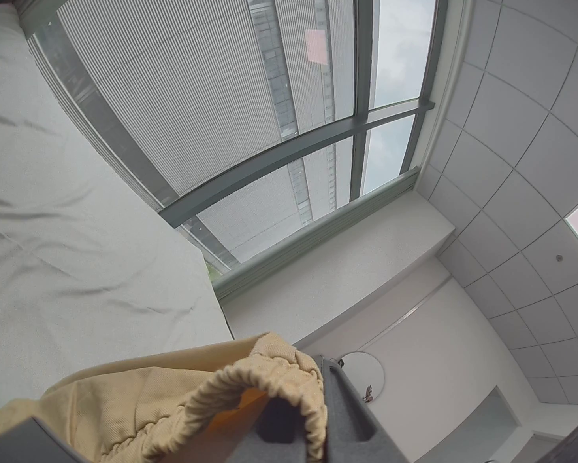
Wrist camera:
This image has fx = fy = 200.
Operator: Looking at this photo, what's the depth of pixel (427, 115)?
A: 3.4 meters B: 1.7 meters
Robot: B
Operator: Estimate depth: pixel (159, 346).
A: 0.9 meters B: 0.6 meters C: 1.6 meters D: 0.3 meters
Robot: B
Operator: Would pixel (411, 276) be farther from the viewpoint than pixel (328, 121)?
A: Yes B: No
Robot: A
Operator: How far is pixel (446, 109) located from pixel (328, 121)?
A: 0.6 meters B: 1.2 meters
Robot: B
Operator: If I'm looking through this camera, how far away is pixel (446, 109)?
A: 0.7 meters B: 1.5 meters
Robot: B
Operator: Is the distance from the camera to pixel (288, 325) smaller than the distance from the camera to pixel (446, 304)?
A: No B: Yes
Robot: B
